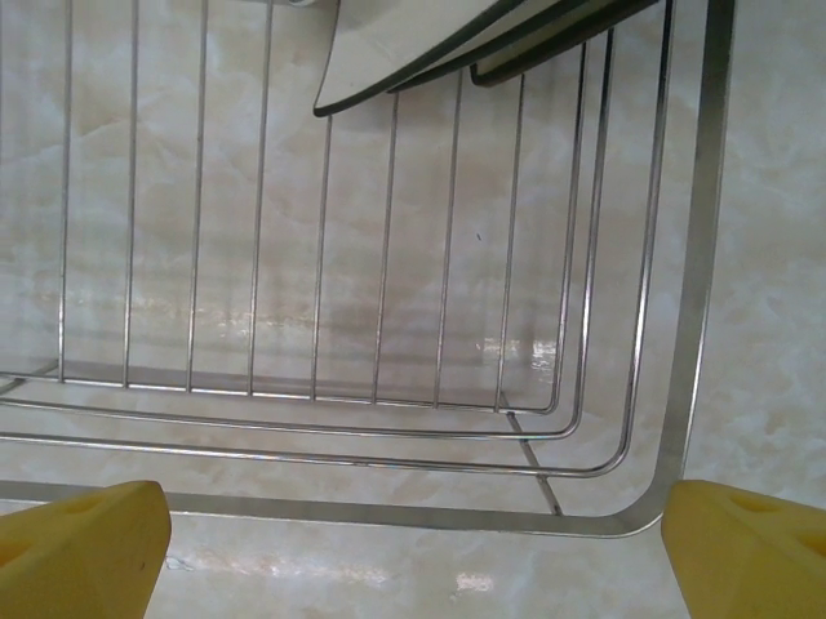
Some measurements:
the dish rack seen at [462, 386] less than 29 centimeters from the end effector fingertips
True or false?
True.
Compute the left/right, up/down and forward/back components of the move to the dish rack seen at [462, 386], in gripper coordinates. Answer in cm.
right: 2.6, then down: 8.0, then forward: 15.9
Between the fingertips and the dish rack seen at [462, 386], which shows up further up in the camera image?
The dish rack seen at [462, 386].
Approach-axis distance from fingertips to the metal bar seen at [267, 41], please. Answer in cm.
22.2
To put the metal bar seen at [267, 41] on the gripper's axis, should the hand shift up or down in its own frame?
up
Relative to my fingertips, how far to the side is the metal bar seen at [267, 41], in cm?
left: 7.3
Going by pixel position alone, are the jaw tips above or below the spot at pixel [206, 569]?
Above.
